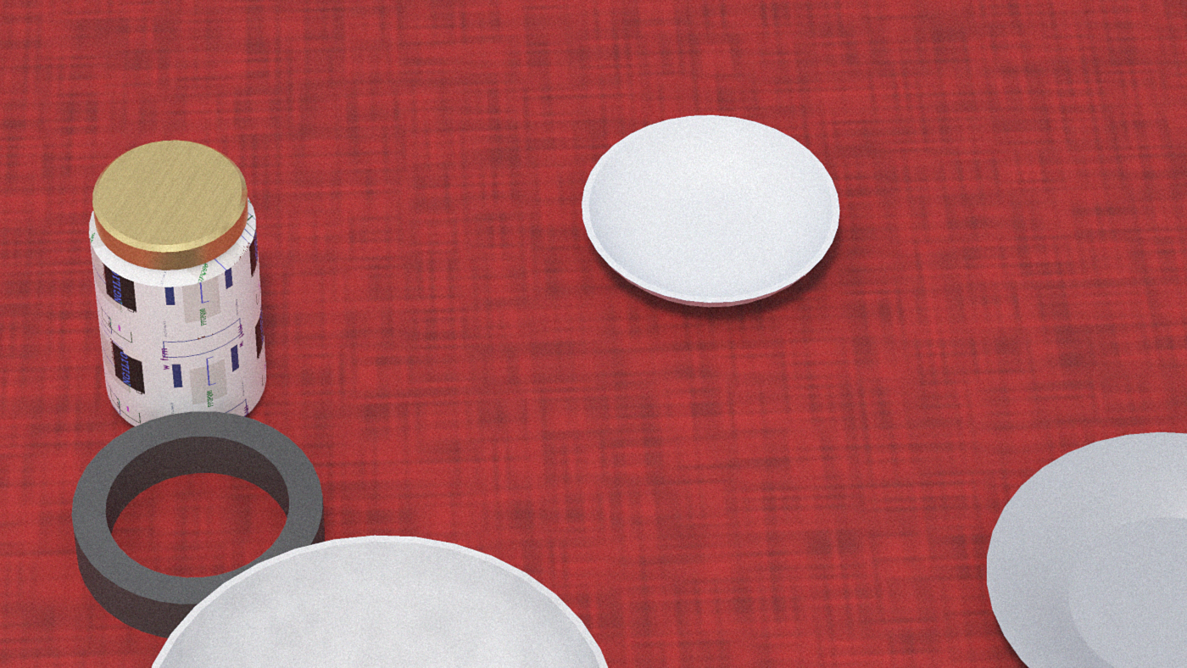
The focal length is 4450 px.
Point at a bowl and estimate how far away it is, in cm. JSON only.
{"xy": [710, 210], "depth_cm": 198.4}
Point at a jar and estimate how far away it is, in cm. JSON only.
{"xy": [177, 283], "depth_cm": 181.9}
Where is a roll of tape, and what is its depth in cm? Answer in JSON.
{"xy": [169, 459], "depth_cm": 187.4}
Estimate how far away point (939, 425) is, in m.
1.91
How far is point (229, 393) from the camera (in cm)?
187.9
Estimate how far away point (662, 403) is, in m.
1.91
